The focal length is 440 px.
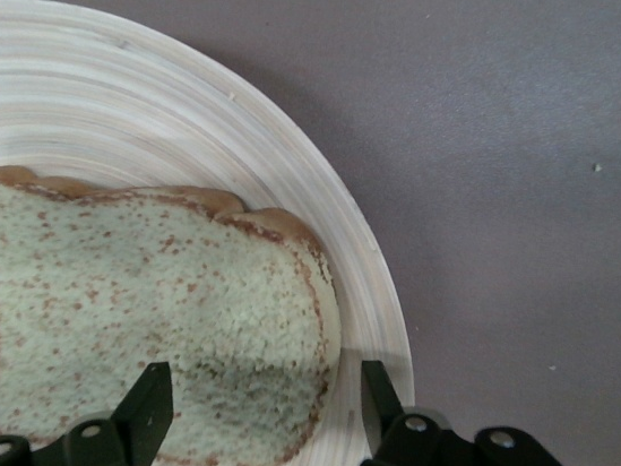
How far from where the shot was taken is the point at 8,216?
0.157m

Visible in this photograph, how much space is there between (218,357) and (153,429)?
1.28 inches

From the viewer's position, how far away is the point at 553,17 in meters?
0.176

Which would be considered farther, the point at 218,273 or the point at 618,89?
the point at 618,89

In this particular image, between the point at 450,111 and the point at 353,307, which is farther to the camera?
the point at 450,111

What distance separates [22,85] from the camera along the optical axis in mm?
152

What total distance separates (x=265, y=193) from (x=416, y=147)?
0.072 metres

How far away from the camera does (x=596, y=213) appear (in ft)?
0.609

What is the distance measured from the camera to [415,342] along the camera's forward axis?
0.198 meters

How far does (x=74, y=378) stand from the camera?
0.553 feet

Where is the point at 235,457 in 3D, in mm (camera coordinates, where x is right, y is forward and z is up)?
(-28, 166, -85)

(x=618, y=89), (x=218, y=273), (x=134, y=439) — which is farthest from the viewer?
(x=618, y=89)

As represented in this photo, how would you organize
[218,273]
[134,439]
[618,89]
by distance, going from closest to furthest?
1. [134,439]
2. [218,273]
3. [618,89]

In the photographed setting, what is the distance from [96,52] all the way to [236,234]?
0.256 feet

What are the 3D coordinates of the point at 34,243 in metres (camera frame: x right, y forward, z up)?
(-0.103, 0.159, -0.004)

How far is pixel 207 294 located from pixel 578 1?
18.5cm

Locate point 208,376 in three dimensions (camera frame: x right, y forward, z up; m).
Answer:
(-0.037, 0.160, -0.052)

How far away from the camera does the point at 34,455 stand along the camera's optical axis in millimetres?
107

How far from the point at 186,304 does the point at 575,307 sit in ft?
0.532

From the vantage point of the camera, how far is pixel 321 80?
18.4 centimetres

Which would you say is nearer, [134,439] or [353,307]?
[134,439]

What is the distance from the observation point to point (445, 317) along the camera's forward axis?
0.196 metres

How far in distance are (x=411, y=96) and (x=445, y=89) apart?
0.046ft
